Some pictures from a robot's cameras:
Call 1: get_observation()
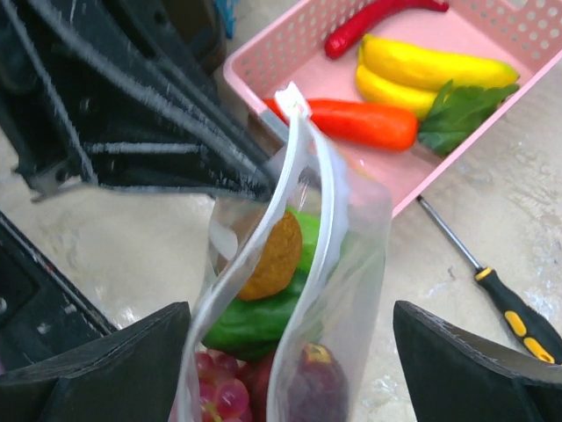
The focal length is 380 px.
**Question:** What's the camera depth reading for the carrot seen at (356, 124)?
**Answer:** 38 centimetres

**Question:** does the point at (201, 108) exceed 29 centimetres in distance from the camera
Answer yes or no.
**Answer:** no

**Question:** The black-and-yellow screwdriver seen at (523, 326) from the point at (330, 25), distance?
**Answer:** 36 centimetres

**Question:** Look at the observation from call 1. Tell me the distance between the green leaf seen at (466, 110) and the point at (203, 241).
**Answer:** 29 centimetres

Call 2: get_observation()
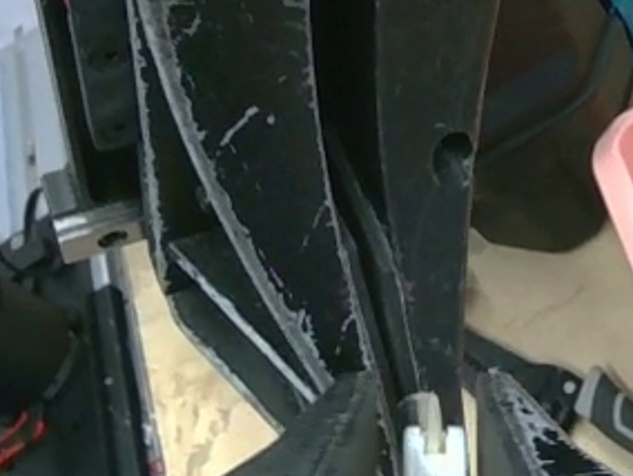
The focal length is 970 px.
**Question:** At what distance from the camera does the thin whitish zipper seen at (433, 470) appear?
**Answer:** 16 centimetres

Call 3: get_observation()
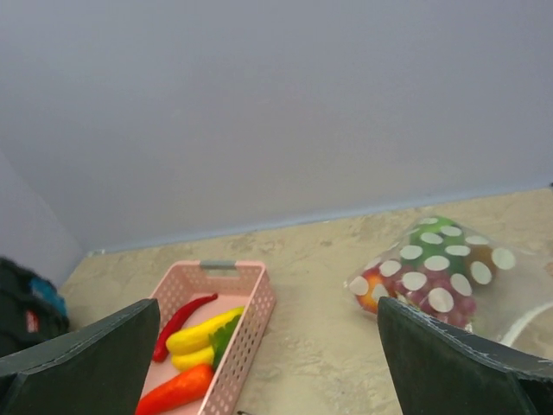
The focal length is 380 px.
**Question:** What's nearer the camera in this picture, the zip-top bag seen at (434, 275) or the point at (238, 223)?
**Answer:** the zip-top bag seen at (434, 275)

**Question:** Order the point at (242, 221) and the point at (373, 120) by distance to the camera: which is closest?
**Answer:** the point at (373, 120)

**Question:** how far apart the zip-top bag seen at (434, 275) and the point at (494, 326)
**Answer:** 9 centimetres

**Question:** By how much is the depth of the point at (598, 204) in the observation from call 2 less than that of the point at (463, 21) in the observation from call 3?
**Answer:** 15 centimetres

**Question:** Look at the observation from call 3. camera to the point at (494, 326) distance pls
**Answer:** 44 centimetres

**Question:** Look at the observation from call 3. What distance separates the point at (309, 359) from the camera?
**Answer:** 56 centimetres

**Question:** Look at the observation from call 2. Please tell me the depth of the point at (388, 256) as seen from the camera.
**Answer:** 16 centimetres

